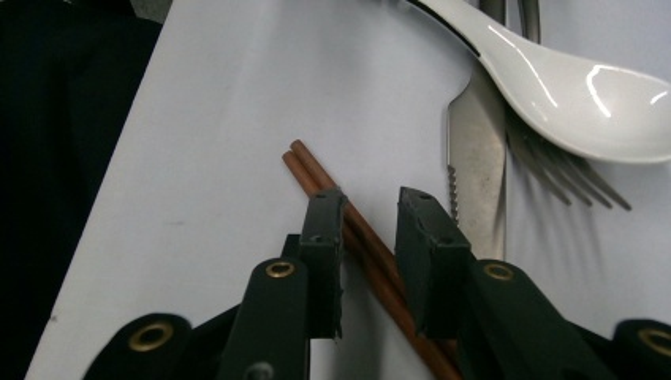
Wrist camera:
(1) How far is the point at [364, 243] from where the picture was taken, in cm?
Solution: 9.6
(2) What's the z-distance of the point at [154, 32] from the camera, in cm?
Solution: 26.2
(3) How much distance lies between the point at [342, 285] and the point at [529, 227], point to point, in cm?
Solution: 6.7
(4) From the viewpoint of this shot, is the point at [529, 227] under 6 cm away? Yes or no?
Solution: no
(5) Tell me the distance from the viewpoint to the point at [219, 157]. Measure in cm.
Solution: 11.9
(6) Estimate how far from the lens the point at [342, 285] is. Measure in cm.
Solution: 9.6
